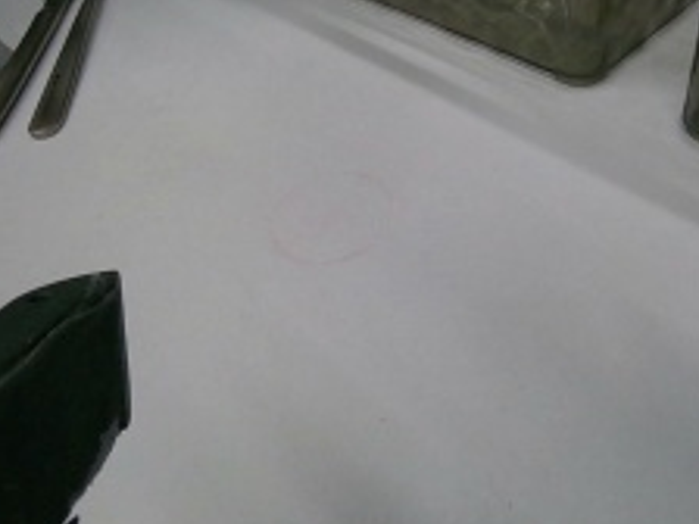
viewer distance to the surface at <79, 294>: 3.2 in
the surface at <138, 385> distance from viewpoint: 7.5 in
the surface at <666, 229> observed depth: 7.3 in
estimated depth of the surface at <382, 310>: 7.4 in
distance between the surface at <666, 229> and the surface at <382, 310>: 3.2 in
